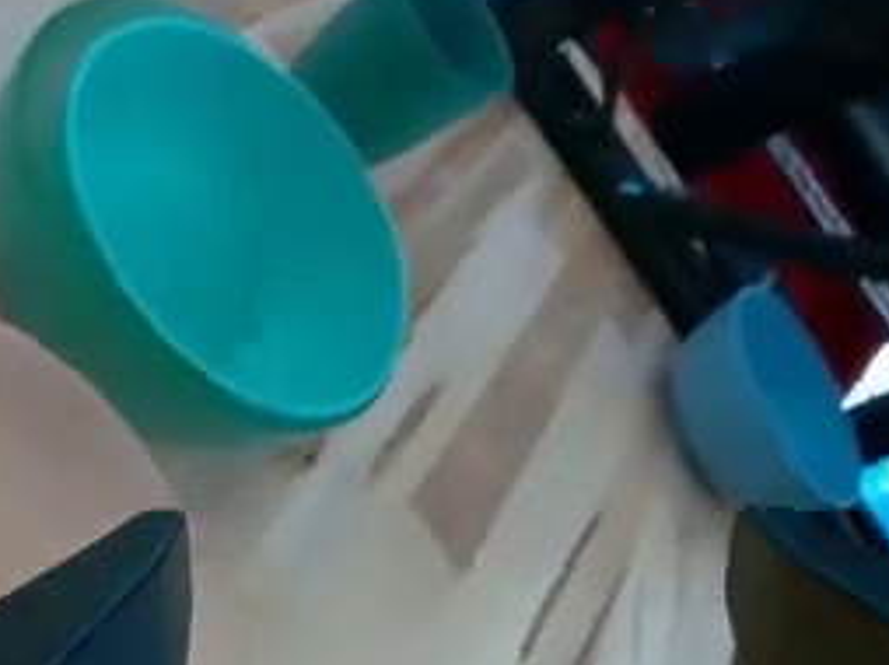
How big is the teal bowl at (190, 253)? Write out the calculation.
Physical span ≈ 15.9 cm
Opposite edges: (12, 78), (379, 392)
Span in pixels = sqrt((379 - 12)^2 + (392 - 78)^2) = 483 px
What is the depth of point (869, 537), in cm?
83.1
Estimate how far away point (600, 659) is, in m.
0.556
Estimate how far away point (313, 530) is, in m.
0.454
